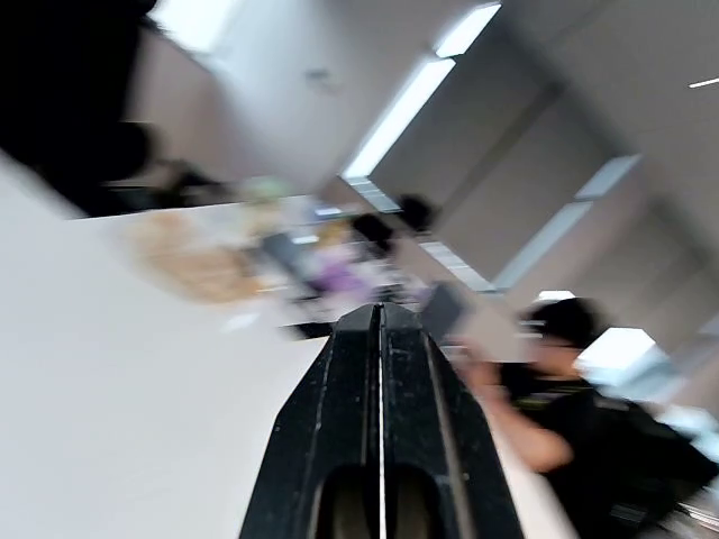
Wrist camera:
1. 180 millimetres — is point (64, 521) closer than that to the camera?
No.
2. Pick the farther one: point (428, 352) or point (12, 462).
Point (12, 462).
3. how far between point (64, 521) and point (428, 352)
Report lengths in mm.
Roughly 302 millimetres.
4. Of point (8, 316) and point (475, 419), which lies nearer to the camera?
Point (475, 419).
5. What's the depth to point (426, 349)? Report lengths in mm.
Roughly 70 millimetres.
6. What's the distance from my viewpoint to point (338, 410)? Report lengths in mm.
Roughly 58 millimetres.
